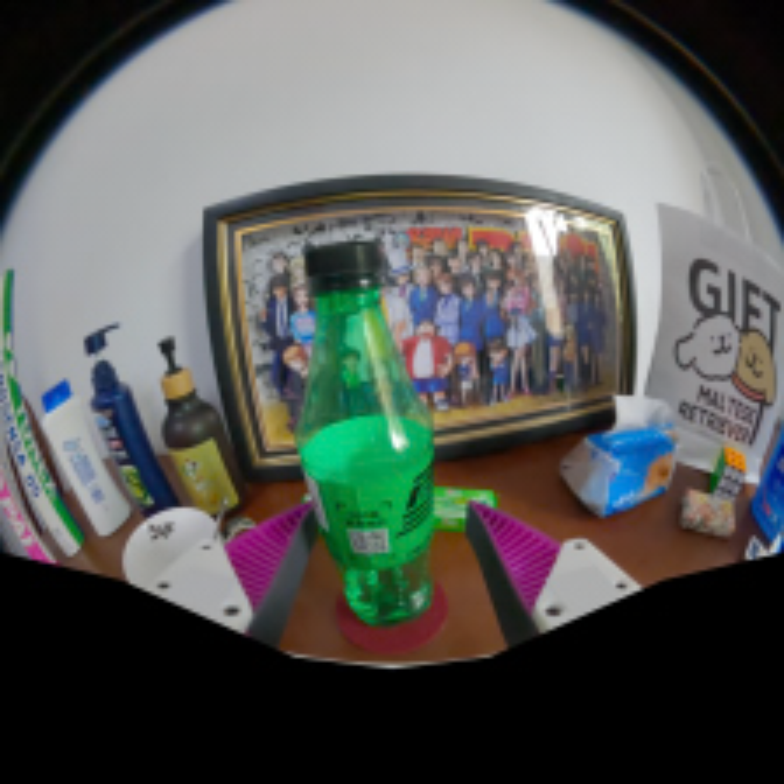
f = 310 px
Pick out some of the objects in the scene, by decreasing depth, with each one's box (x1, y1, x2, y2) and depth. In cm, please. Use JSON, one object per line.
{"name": "framed anime picture", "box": [203, 175, 637, 480], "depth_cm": 35.8}
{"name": "green packet", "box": [434, 486, 497, 532], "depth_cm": 28.6}
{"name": "dark pump bottle", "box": [158, 336, 245, 514], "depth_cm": 25.8}
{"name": "blue tissue pack", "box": [560, 427, 676, 518], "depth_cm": 23.5}
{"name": "red round coaster", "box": [336, 584, 448, 654], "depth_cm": 17.6}
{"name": "green plastic bottle", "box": [294, 242, 434, 626], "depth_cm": 11.5}

